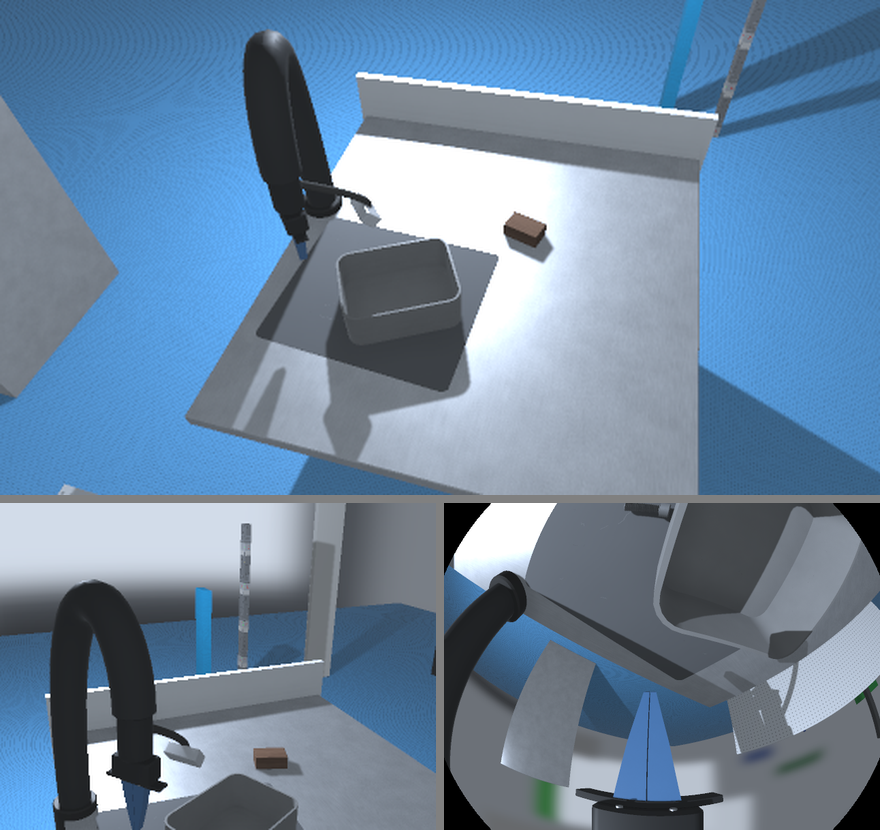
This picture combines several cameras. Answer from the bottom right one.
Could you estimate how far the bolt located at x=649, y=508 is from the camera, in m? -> 0.076
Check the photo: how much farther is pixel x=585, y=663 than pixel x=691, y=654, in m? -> 1.055
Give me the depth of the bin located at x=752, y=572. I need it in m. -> 0.126
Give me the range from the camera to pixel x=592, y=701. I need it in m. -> 2.083
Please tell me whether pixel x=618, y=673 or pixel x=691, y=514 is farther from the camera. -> pixel x=618, y=673
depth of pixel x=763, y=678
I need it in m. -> 0.307
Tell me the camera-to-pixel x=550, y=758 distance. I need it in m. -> 0.685
